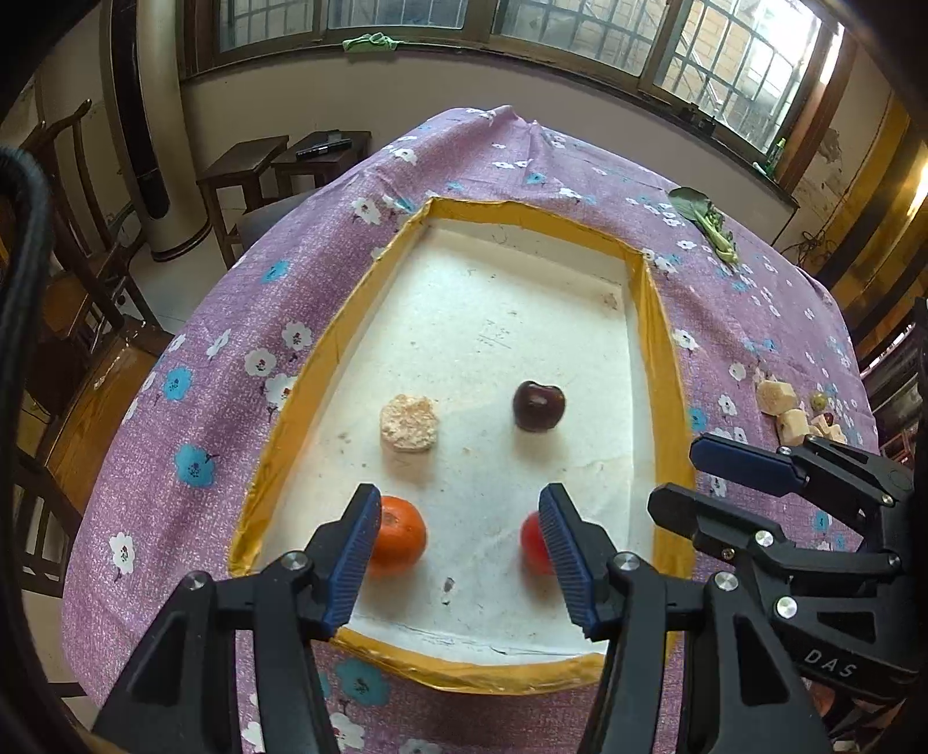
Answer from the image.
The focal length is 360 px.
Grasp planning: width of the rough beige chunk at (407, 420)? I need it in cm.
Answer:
About 2.9 cm.
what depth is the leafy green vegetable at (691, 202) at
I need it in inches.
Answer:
About 17.1 in.
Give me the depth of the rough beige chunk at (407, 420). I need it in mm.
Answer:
About 175 mm.
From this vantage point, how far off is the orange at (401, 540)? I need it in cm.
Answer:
About 13.4 cm.
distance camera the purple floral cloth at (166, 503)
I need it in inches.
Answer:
About 5.1 in.
